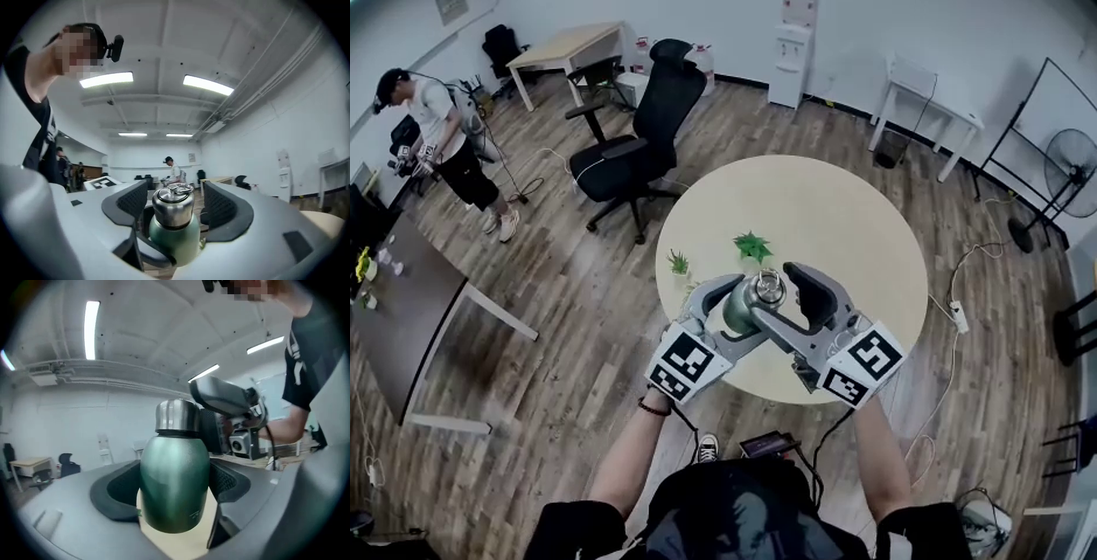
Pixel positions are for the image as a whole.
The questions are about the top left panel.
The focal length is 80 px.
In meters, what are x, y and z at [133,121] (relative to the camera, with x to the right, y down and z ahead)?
(-2.013, -0.937, 3.604)

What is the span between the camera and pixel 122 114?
9.265 feet

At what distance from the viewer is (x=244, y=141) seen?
2376 mm

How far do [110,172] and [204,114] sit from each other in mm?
6006

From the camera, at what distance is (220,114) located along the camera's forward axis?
283.9 cm

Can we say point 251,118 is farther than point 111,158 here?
No

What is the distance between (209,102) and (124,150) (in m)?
4.980

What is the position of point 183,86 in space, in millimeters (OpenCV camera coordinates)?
(238, -1702, 2320)

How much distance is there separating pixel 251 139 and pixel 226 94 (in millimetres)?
1694

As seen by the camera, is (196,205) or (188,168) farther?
(188,168)

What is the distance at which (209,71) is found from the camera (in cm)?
183.8

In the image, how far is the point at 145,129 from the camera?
3.852m

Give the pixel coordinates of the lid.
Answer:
(173, 206)

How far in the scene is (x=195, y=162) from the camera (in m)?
4.964

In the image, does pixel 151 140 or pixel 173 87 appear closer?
pixel 173 87

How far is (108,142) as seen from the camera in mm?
4282

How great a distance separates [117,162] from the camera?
13.804ft

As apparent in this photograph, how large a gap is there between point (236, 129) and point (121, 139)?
6.012m
